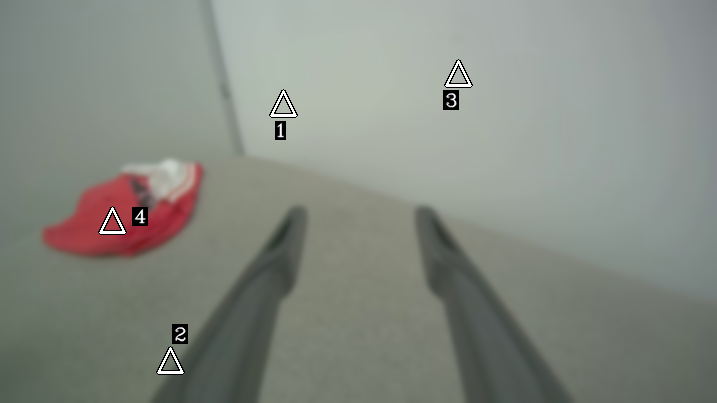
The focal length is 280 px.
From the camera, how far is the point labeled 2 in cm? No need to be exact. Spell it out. Twenty-three centimetres.
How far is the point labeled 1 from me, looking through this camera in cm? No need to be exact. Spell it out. Seventy-four centimetres.
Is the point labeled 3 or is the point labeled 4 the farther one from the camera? The point labeled 3.
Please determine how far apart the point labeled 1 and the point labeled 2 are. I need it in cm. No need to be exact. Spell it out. Sixty-four centimetres.
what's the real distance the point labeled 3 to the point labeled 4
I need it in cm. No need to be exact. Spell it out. Fifty-nine centimetres.
